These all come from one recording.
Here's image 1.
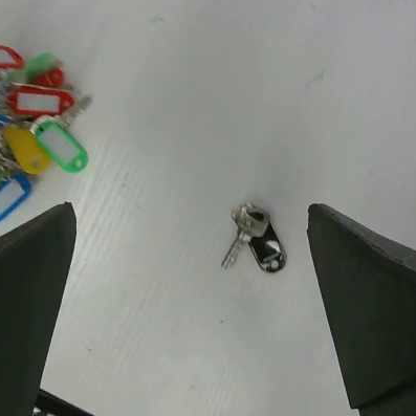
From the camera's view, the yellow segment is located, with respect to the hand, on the left.
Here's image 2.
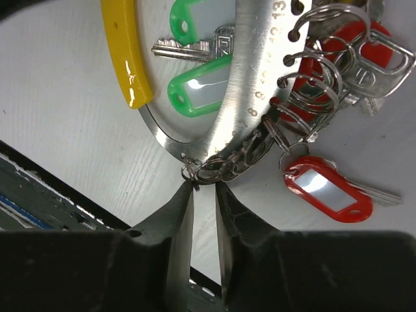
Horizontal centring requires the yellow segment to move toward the right.
